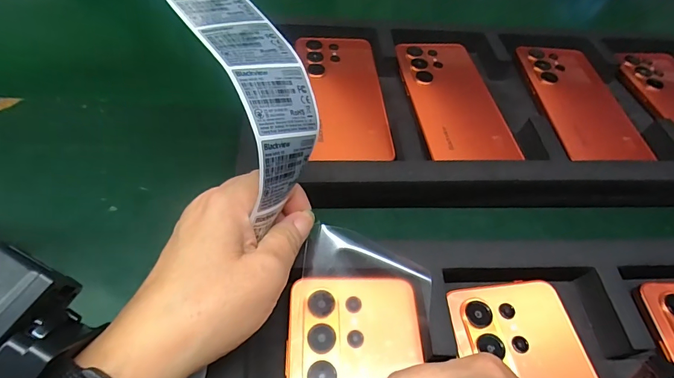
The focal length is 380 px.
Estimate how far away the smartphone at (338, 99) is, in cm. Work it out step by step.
Edges: (336, 38), (352, 161)
Physical span parallel to the image plane ≈ 11.1 cm
Apparent span = √((352 - 336)² + (161 - 38)²) = 124 px
Depth = focal length · physical span / apparent span = 380 · 11.1 / 124 = 34.0 cm
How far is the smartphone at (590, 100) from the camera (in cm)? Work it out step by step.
Edges: (516, 49), (656, 158)
Physical span parallel to the image plane ≈ 17.0 cm
Apparent span = √((656 - 516)² + (158 - 49)²) = 177 px
Depth = focal length · physical span / apparent span = 380 · 17.0 / 177 = 36.5 cm
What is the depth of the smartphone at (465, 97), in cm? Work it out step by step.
Edges: (396, 46), (524, 158)
Physical span parallel to the image plane ≈ 15.5 cm
Apparent span = √((524 - 396)² + (158 - 46)²) = 170 px
Depth = focal length · physical span / apparent span = 380 · 15.5 / 170 = 34.6 cm
